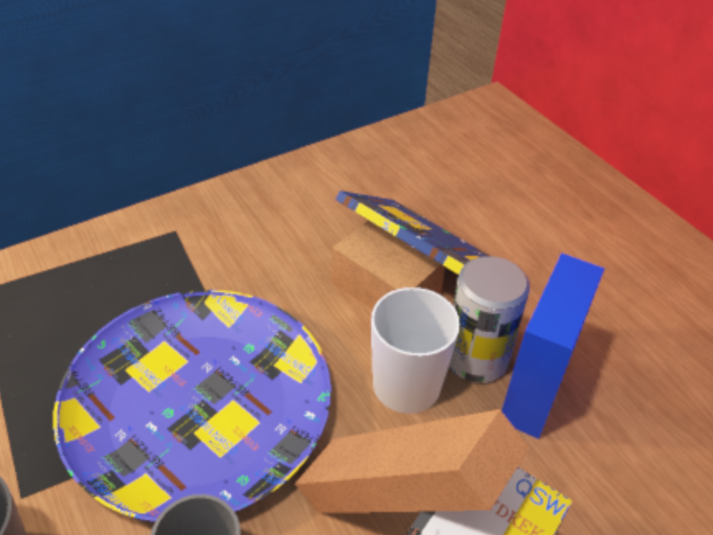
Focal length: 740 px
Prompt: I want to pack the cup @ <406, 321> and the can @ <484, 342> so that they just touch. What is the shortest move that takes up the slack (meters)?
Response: 0.008 meters.

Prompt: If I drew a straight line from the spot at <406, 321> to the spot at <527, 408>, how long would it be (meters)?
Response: 0.140 meters.

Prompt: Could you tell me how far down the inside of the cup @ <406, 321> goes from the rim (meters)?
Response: 0.097 meters.

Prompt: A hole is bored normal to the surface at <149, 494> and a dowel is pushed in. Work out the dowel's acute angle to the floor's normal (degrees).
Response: 22°.

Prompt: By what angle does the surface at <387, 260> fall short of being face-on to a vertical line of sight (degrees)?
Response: 0°.

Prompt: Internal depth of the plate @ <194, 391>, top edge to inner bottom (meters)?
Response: 0.024 meters.

